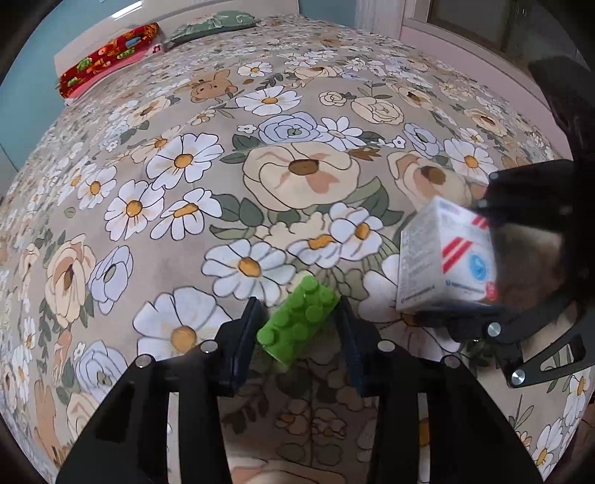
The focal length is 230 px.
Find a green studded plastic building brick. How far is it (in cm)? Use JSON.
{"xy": [299, 319], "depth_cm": 9.8}
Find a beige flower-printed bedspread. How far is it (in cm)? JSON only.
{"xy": [186, 230], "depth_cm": 14.0}
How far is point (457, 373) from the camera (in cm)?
5.5
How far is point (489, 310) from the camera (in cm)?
7.9
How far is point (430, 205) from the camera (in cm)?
10.6
